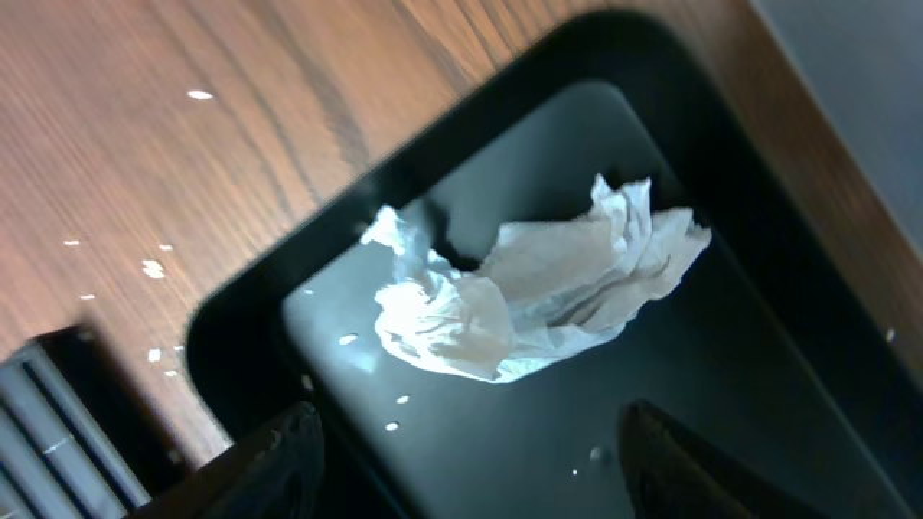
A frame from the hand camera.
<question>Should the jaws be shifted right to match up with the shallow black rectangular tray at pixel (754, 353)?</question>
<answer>Yes.</answer>
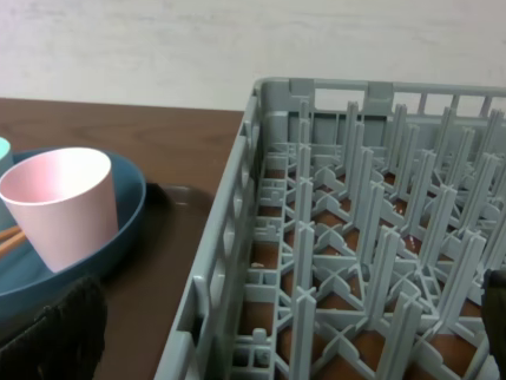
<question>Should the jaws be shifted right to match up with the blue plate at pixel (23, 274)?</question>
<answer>No.</answer>
